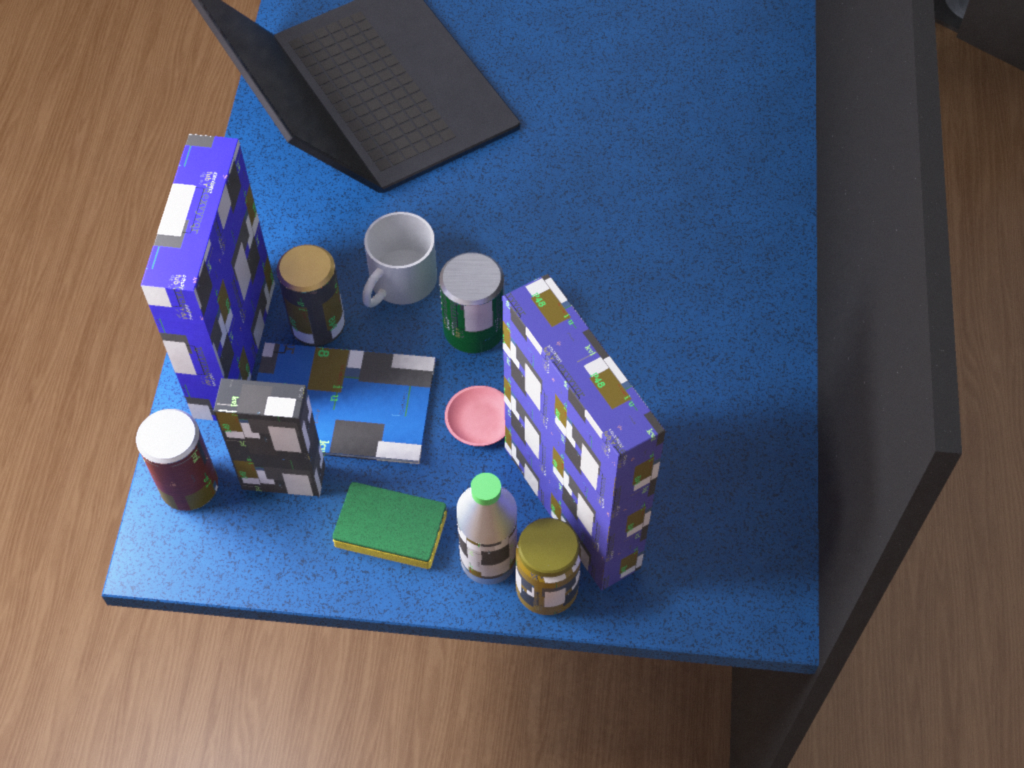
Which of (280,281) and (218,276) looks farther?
(280,281)

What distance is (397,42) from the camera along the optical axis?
6.444ft

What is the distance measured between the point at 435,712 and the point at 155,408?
83.7cm

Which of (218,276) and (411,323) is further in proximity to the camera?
(411,323)

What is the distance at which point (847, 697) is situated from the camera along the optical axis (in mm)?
2304

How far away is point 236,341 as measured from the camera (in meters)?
1.62

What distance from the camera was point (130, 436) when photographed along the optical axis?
2553 mm

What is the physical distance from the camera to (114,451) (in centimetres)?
253.8

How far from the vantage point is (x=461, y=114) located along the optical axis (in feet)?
6.23

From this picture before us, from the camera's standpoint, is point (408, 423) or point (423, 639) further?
point (423, 639)

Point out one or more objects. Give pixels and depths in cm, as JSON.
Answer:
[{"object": "can", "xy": [177, 459], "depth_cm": 151.5}, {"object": "laptop", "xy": [367, 87], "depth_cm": 192.1}]

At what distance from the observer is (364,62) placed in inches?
76.55

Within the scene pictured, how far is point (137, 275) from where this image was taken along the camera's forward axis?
107.55 inches

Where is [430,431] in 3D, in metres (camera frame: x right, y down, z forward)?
(-0.094, 0.055, 1.667)

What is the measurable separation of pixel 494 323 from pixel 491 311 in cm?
2.9

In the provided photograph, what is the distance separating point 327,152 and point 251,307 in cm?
21.9

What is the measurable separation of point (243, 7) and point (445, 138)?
139.7 centimetres

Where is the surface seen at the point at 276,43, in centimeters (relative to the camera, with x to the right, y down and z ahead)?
(-31.7, -45.9, 194.6)
